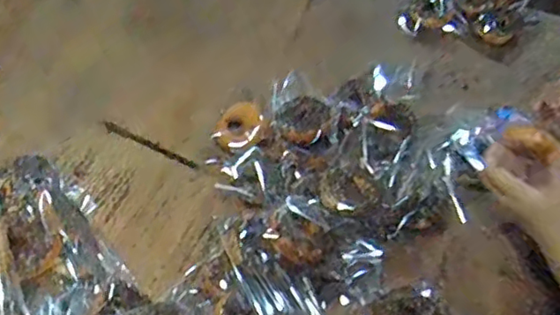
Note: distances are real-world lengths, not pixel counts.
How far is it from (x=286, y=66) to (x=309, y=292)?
1.667ft

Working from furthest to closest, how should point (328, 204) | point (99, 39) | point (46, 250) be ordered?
point (99, 39) > point (328, 204) > point (46, 250)

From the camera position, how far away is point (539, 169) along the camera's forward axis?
773mm

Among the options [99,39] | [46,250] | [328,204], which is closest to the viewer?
[46,250]

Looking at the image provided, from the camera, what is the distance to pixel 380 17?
124.2 cm

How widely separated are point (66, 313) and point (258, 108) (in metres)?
0.46

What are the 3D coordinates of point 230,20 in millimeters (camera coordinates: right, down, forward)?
(-103, -273, 1187)

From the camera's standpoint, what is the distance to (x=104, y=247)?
2.918 feet

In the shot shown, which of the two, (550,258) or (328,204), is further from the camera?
(328,204)

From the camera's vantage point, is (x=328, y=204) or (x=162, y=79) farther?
(x=162, y=79)

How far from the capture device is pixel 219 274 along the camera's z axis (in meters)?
0.84

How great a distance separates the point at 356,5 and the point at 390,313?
655mm

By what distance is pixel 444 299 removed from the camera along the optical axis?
0.87 m

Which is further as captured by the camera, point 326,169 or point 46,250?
point 326,169

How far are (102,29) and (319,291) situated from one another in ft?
2.12

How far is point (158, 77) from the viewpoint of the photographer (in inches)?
43.81

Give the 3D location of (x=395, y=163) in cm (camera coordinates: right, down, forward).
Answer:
(17.7, 1.0, 95.8)

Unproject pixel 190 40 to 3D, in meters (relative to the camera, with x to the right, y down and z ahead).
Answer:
(-0.180, -0.230, 1.158)

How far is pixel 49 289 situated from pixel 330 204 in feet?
1.38

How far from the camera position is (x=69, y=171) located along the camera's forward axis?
0.95 m

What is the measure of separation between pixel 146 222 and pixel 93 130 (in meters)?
0.20

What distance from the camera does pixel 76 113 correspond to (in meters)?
1.01

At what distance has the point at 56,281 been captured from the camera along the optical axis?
0.77 m
